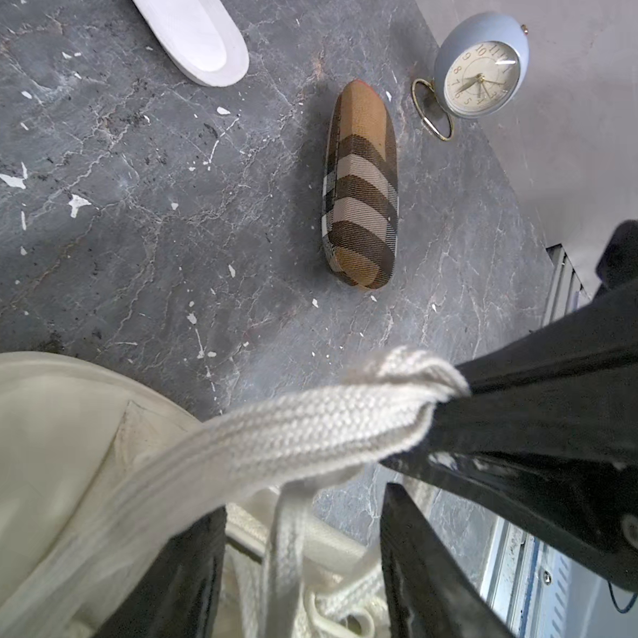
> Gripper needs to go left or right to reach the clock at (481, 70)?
right
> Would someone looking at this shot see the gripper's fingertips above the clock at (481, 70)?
no
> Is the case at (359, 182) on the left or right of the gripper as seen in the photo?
right
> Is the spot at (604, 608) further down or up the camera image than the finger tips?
down
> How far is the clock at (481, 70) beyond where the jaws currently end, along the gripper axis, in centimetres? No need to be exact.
approximately 36 centimetres
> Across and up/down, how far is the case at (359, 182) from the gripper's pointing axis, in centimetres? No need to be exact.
right: 4 centimetres / up: 5 centimetres
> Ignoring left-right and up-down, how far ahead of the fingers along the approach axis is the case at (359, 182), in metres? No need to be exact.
approximately 0.19 metres
